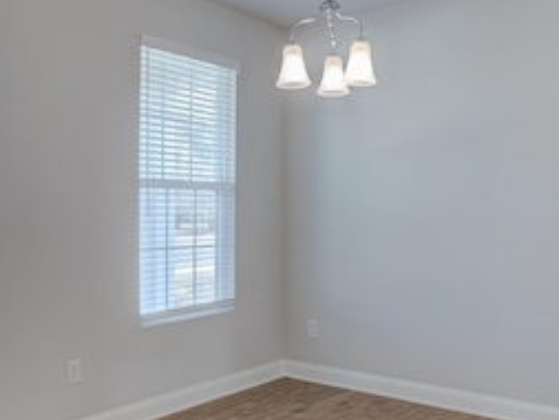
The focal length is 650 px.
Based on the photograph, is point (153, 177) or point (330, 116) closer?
point (153, 177)

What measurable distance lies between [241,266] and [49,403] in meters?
1.77

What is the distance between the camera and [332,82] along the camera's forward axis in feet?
8.93

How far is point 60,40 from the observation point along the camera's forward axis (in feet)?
11.4

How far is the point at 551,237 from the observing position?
3.97 meters

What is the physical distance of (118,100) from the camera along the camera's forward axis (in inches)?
150

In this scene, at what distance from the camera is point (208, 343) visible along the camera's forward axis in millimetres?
4441

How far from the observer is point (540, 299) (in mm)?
4003

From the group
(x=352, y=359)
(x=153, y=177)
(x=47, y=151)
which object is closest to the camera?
(x=47, y=151)

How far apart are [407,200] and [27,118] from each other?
8.32 feet

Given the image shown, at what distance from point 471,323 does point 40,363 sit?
8.73 ft

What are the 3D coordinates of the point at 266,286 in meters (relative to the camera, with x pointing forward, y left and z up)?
(4.99, 0.11, -0.59)

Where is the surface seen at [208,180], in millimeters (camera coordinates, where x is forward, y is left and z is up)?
(4499, 501, 204)

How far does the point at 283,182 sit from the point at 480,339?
189cm

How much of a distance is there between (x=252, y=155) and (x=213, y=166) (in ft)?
1.43

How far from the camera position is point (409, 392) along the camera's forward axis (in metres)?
4.49

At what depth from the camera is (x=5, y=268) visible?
3.21 m

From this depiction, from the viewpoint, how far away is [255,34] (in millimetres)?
4859

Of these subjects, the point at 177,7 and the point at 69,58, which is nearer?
the point at 69,58

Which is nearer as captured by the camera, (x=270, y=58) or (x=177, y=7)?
(x=177, y=7)

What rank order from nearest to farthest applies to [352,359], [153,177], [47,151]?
[47,151], [153,177], [352,359]

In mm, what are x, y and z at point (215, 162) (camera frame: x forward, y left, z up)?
(4558, 460, 331)

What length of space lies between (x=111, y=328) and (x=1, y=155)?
3.91 feet
